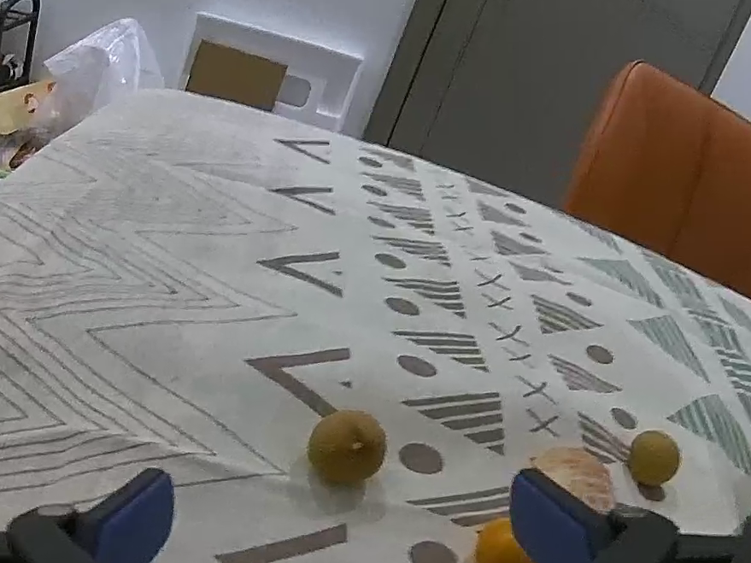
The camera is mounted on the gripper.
**Determine the distance from the small orange located at (501, 561) to the larger greenish-brown round fruit located at (349, 437).
[A] 4.6 inches [B] 1.6 inches [C] 2.7 inches**
[C]

**Can I get the width of the larger greenish-brown round fruit located at (349, 437)?
[A] 2.3 inches [B] 1.1 inches**
[B]

